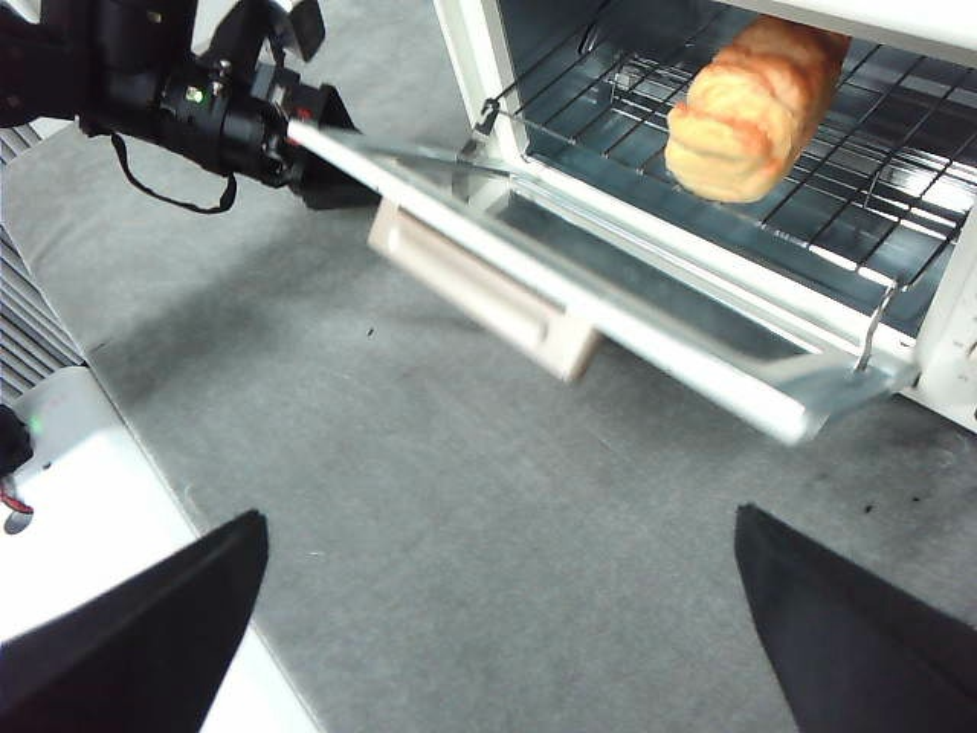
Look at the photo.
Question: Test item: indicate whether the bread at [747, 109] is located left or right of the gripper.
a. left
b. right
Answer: b.

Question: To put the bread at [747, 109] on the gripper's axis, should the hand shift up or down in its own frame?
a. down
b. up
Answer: b.

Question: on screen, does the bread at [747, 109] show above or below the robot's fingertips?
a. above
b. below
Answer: a.

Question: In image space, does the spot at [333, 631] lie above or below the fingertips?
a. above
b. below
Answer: b.

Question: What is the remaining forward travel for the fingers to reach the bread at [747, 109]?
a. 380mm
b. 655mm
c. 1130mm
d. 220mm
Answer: d.

